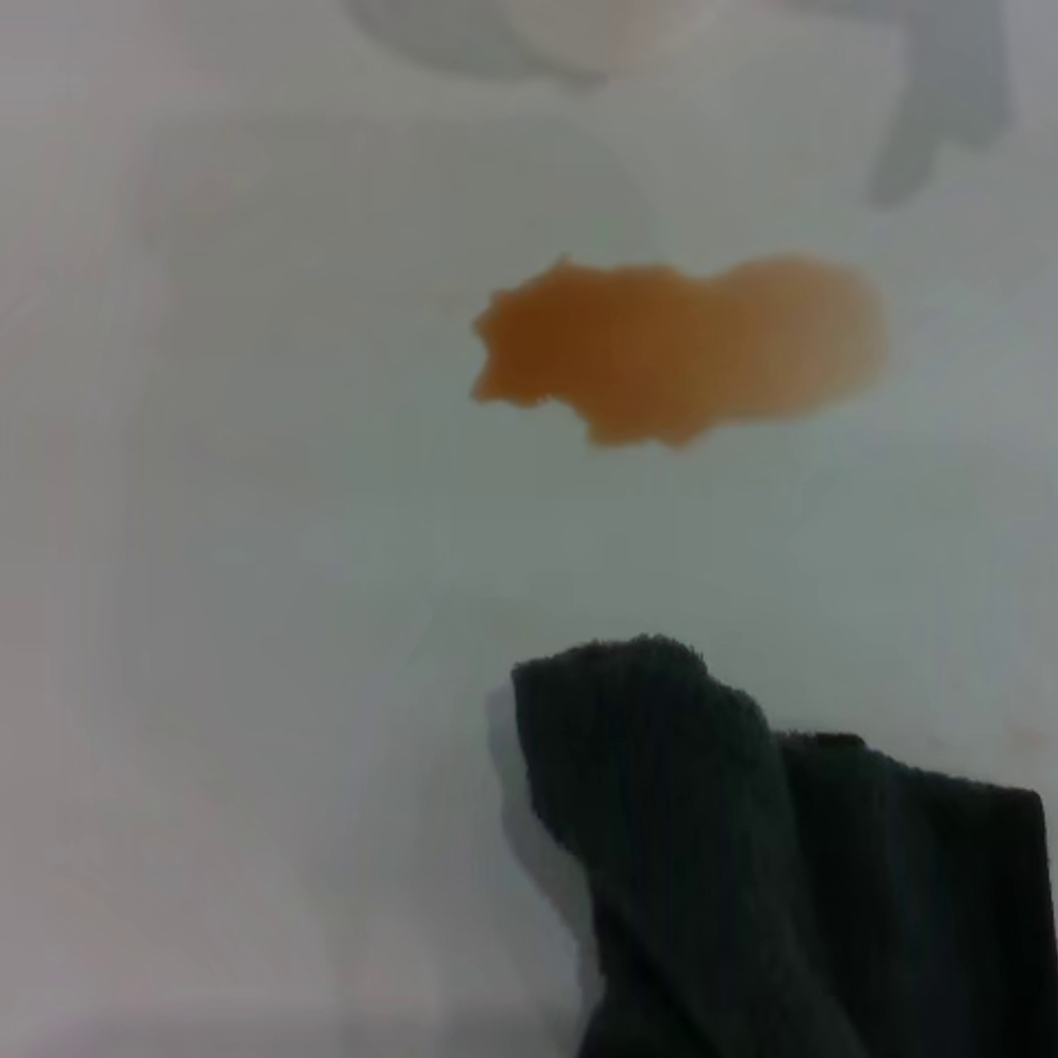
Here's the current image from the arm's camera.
Q: With x growing to the right, is centre_x minus the rag's x greater than zero?
A: no
Q: If a horizontal line swept down the image from its top edge, which would it touch first, the rag or the stains?
A: the stains
Q: Viewing this photo on a small screen that starts at the top and scrolls down, which of the stains or the rag comes into view last?
A: the rag
Q: Which way should I slide the picture under the crop box to centre the rag, left or right?
A: left
